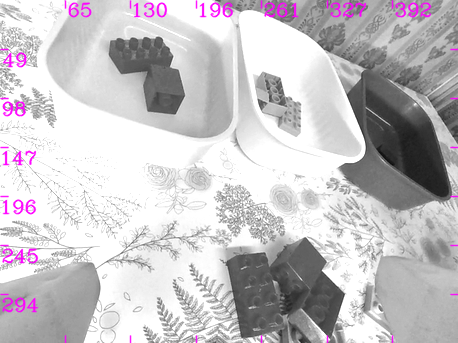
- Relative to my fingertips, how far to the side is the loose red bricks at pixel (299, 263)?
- Right: 2.3 inches
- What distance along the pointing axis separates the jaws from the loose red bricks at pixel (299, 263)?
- 4.8 inches
